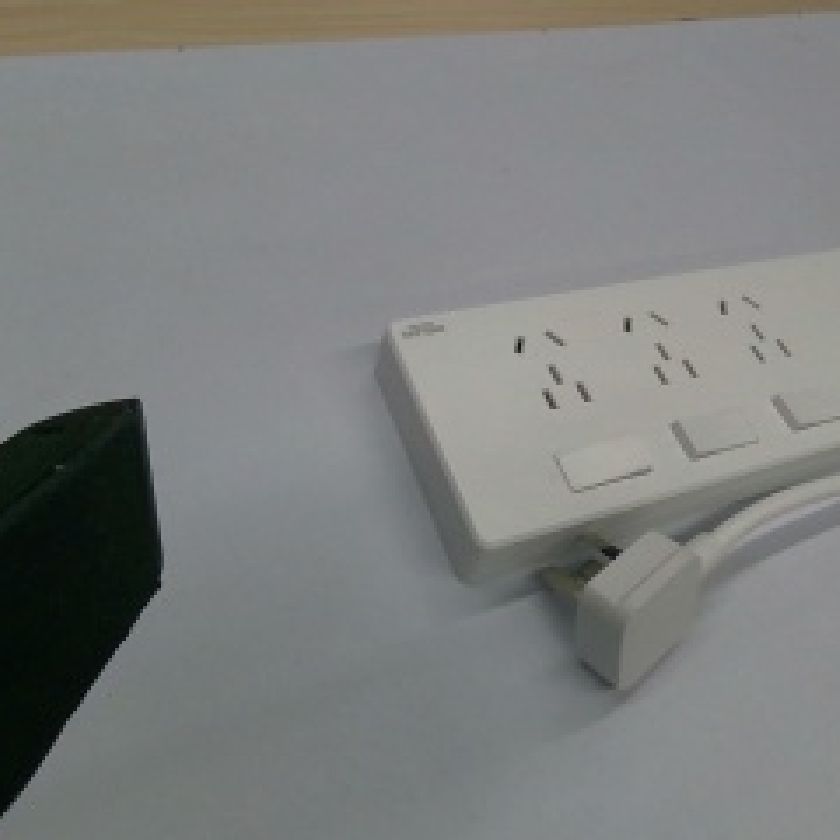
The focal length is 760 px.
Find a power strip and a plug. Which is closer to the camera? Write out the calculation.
Power strip: pixel (610, 411), depth ≈ 24.9 cm
Plug: pixel (635, 589), depth ≈ 20.3 cm
Depths: 20.3 < 24.9
Answer: plug
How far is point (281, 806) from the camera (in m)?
0.188
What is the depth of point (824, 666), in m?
0.240
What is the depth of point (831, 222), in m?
0.374
